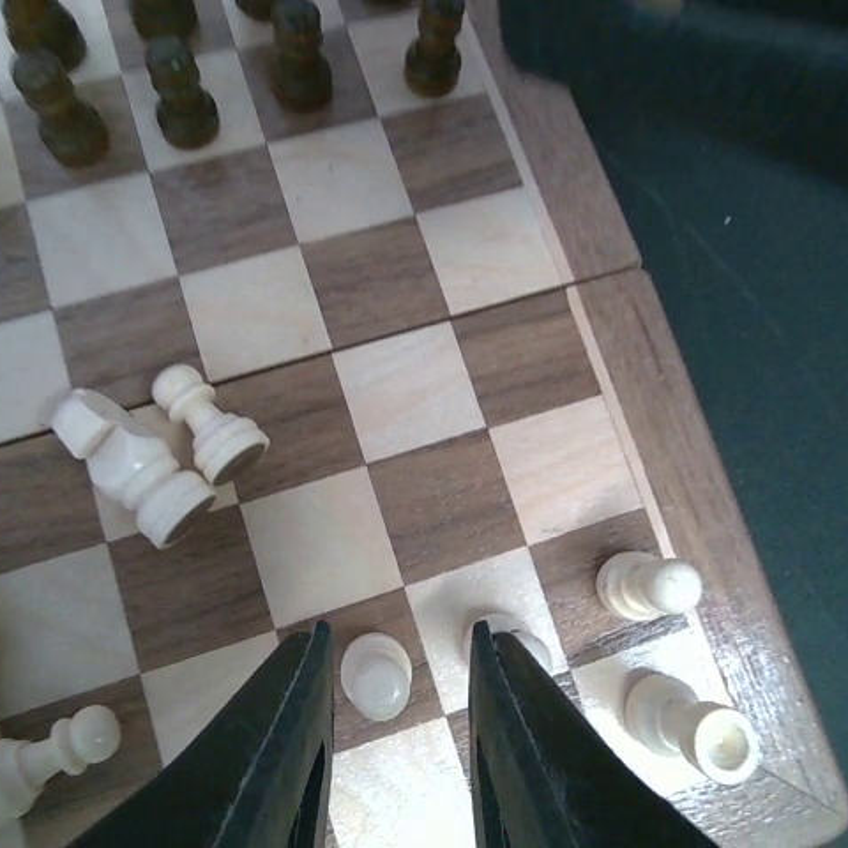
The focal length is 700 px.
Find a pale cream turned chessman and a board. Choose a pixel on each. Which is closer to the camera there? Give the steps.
Pale cream turned chessman: at (230, 442), depth ≈ 15.0 cm
Board: at (359, 264), depth ≈ 17.4 cm
Compare the depths: 15.0 < 17.4
Closer: pale cream turned chessman
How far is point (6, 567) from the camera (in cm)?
15.3
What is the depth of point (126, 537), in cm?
15.6
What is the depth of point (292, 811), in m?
0.07
